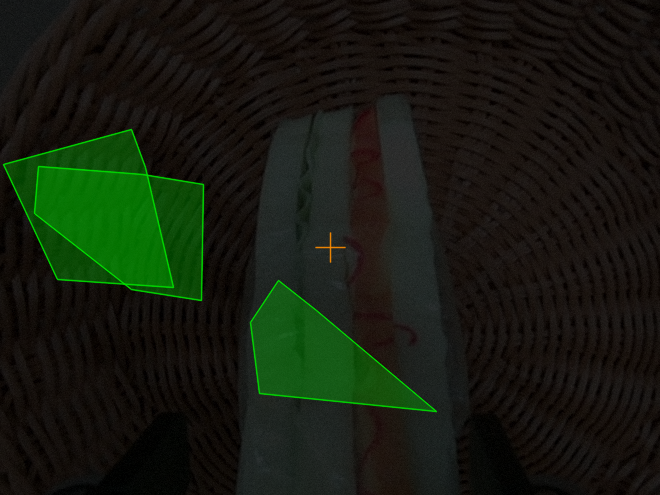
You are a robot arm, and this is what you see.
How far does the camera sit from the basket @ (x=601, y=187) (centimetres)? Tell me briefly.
The basket @ (x=601, y=187) appears at a camera distance of 20.0 cm.
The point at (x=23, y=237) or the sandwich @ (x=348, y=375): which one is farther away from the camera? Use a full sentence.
Out of the point at (x=23, y=237) and the sandwich @ (x=348, y=375), the one further from the camera is the point at (x=23, y=237).
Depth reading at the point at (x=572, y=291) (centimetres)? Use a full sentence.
From where the picture was taken, the point at (x=572, y=291) is about 20.7 cm away.
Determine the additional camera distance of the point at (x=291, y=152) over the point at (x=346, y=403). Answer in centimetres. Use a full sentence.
The depth gap between the point at (x=346, y=403) and the farther point at (x=291, y=152) is 4.4 cm.
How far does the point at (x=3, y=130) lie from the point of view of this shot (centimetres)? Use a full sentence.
The picture puts the point at (x=3, y=130) at a depth of 17.7 cm.
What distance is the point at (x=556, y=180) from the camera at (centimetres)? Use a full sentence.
The distance from the camera to the point at (x=556, y=180) is 20.1 cm.
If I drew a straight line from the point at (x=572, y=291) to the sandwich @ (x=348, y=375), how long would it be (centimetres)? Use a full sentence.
The direct distance between the point at (x=572, y=291) and the sandwich @ (x=348, y=375) works out to 12.0 cm.
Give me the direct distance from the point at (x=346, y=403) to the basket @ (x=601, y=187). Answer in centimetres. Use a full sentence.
From the point at (x=346, y=403) to the basket @ (x=601, y=187) it is 13.6 cm.
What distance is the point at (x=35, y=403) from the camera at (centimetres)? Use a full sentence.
The picture puts the point at (x=35, y=403) at a depth of 20.3 cm.
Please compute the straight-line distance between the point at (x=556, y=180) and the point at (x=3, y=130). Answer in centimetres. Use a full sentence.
Going straight from the point at (x=556, y=180) to the point at (x=3, y=130) covers 18.4 cm.
